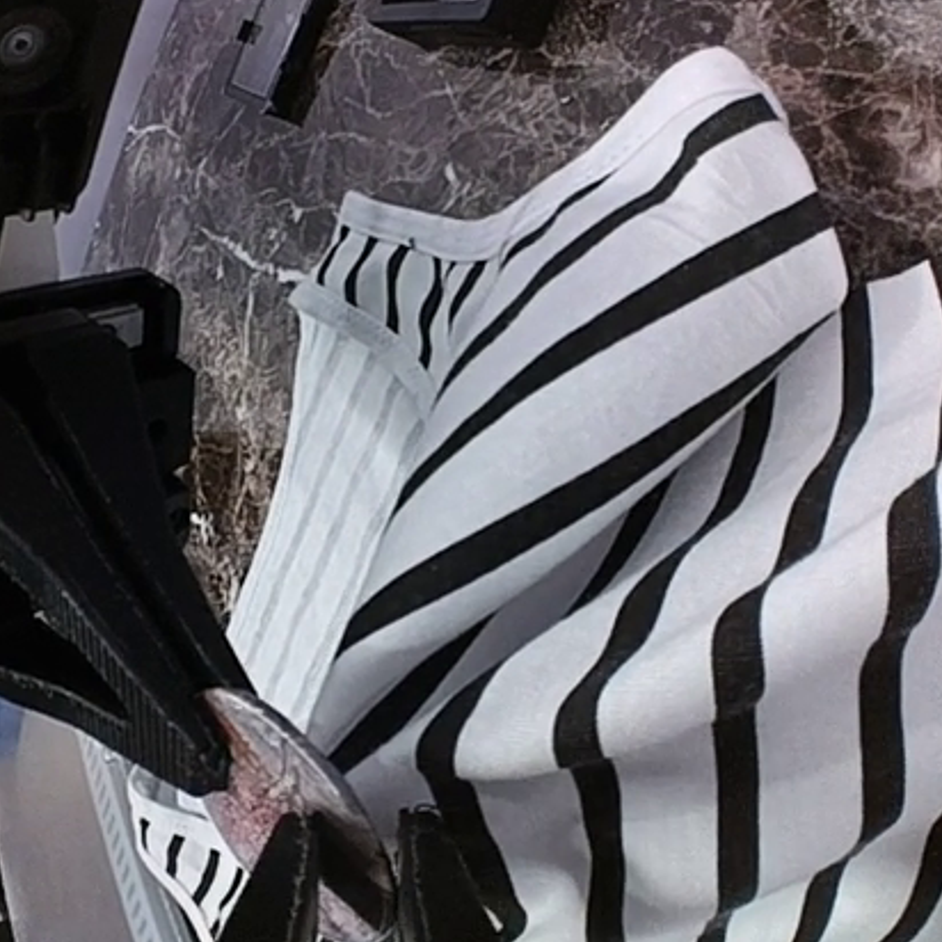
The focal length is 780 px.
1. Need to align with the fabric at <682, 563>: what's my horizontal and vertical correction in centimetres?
right by 5.0; up by 2.1
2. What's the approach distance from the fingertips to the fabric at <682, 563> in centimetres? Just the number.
3.3
